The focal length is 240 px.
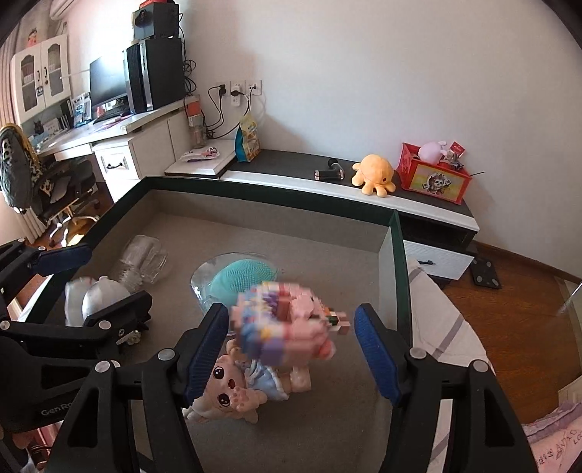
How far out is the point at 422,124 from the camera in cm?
93.8

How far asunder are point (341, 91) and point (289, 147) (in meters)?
0.410

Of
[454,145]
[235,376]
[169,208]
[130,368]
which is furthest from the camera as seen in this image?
[454,145]

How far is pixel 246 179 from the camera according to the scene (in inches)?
37.86

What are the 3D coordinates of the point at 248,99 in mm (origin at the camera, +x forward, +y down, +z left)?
(1048, -702, 216)

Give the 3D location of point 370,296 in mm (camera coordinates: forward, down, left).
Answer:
(194, 52, -69)

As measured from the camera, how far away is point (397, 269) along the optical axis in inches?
6.35

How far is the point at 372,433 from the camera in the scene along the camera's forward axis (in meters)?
0.106

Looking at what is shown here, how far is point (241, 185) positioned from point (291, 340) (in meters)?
0.165

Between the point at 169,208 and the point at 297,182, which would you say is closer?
the point at 169,208

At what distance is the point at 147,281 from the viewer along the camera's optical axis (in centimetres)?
18.7

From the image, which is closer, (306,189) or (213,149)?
(306,189)

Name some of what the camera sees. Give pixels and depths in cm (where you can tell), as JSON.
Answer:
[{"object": "blurred brick-built toy", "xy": [290, 322]}, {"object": "doll", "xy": [237, 384], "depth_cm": 10.7}]

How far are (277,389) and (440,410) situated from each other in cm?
13.2

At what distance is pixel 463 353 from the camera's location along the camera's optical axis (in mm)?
147

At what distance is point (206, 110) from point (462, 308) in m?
1.726

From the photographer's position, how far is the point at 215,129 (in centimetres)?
117.1

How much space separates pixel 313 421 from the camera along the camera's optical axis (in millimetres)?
118
